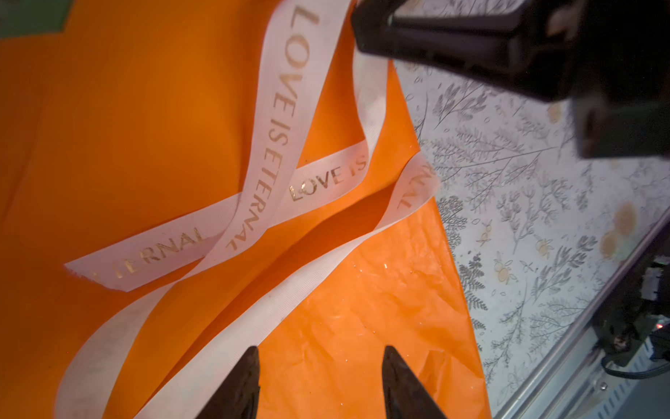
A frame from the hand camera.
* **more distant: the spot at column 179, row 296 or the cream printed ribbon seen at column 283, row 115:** The spot at column 179, row 296
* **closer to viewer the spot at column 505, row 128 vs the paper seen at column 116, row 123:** The paper seen at column 116, row 123
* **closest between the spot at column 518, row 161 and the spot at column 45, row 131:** The spot at column 45, row 131
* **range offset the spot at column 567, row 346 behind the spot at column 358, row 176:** 127mm
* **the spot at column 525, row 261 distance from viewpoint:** 257mm
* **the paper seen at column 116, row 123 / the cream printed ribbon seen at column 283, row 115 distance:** 80mm
